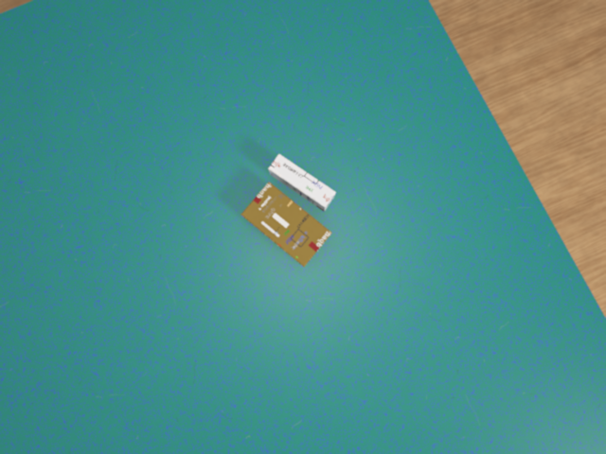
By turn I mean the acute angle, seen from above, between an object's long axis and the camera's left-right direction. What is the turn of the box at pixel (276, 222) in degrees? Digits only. 39
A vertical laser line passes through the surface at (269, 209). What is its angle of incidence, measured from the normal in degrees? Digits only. 0
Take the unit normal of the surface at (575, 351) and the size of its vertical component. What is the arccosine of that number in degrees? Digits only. 0
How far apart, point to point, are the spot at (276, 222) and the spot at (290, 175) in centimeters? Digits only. 4
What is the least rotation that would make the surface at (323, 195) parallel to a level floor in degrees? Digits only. 0
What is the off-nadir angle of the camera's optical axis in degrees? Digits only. 8
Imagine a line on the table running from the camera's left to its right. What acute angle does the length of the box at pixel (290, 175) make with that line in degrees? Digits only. 35
